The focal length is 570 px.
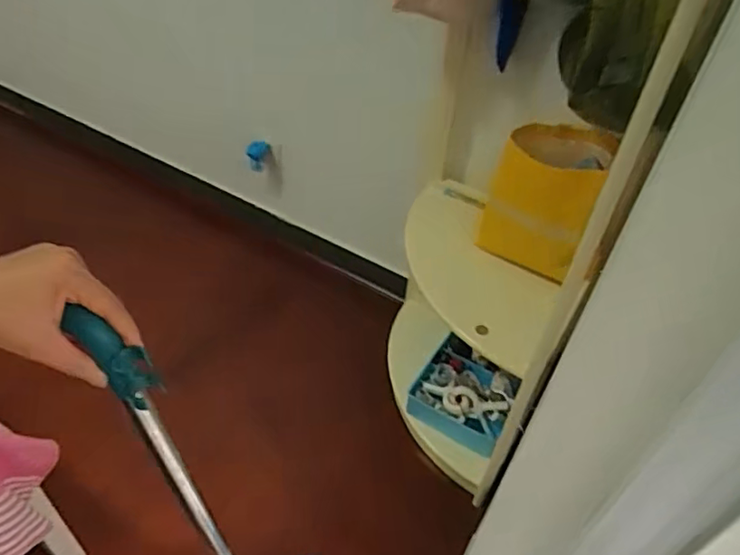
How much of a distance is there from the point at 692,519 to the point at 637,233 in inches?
11.77

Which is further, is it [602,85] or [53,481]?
[53,481]

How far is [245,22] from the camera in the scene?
1.05 meters

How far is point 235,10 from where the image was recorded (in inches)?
40.11

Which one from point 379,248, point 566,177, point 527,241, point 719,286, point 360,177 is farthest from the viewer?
point 379,248

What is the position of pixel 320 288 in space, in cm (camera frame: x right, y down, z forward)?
(-14.9, 3.2, 171.5)

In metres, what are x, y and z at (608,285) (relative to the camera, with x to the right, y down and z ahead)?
(0.286, 0.010, 0.691)

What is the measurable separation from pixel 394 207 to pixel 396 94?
1.751 feet

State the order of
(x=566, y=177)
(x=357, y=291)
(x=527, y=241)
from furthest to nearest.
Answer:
(x=357, y=291) > (x=527, y=241) > (x=566, y=177)

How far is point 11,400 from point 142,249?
3.592 feet

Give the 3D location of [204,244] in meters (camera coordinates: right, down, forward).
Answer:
(-0.561, -0.110, 1.941)

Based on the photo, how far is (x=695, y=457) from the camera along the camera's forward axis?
1.692ft

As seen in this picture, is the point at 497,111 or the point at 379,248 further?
the point at 379,248

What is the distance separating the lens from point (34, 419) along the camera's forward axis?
110.4 cm

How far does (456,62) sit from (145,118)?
947mm

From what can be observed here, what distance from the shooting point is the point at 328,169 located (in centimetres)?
184.3

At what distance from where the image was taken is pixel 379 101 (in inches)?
60.01

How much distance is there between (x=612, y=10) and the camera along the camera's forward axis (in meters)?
0.82

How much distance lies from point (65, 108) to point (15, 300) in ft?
6.18

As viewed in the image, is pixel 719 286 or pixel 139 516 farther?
pixel 139 516

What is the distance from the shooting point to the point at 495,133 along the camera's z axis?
1.50 metres

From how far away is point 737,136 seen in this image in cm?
54.8

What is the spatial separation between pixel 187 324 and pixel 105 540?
30.81 inches
